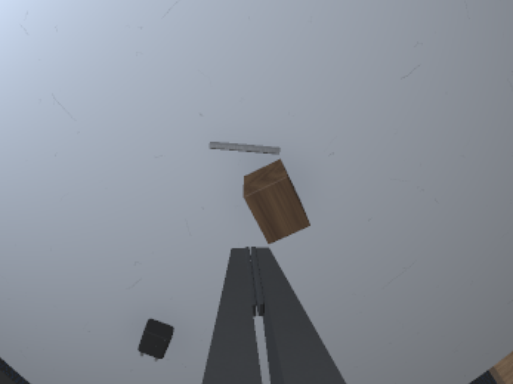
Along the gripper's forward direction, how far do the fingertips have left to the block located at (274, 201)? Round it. About 13 cm.
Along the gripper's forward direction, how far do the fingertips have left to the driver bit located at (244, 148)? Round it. About 18 cm.
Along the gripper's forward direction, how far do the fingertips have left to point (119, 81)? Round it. About 19 cm.
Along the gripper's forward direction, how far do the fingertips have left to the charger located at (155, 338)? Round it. About 16 cm.
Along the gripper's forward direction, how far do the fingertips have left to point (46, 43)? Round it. About 20 cm.
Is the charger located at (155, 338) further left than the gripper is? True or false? True
